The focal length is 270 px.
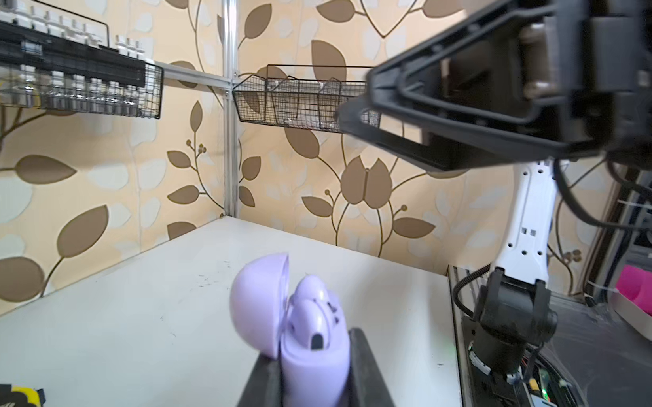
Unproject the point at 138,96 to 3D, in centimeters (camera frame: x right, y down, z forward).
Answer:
(-32.4, -17.3, 43.8)

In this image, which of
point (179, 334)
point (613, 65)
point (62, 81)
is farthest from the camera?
point (179, 334)

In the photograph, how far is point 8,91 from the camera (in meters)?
0.300

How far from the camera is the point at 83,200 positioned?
1.735 feet

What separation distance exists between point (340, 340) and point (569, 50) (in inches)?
5.10

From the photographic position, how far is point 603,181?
58.7 cm

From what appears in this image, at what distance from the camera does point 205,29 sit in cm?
72.7

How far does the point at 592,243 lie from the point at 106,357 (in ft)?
3.131

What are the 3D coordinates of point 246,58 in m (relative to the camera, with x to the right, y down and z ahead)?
(-0.253, -0.432, 0.814)

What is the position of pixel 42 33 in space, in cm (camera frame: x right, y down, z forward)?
(-36.0, -20.2, 31.4)

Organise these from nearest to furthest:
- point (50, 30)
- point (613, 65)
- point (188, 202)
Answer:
point (613, 65), point (50, 30), point (188, 202)

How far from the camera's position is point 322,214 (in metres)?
0.843

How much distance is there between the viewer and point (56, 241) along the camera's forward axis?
50.0cm

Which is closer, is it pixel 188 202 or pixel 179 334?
pixel 179 334

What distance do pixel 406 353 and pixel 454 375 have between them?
71 mm

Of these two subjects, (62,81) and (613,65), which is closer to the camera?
(613,65)

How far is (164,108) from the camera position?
0.657 metres

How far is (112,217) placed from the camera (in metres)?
0.588

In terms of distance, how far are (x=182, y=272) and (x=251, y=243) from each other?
19.2 cm

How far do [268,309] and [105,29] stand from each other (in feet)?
2.278

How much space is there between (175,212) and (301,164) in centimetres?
39.1

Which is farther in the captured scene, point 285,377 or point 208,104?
point 208,104

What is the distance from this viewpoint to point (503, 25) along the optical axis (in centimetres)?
10.8
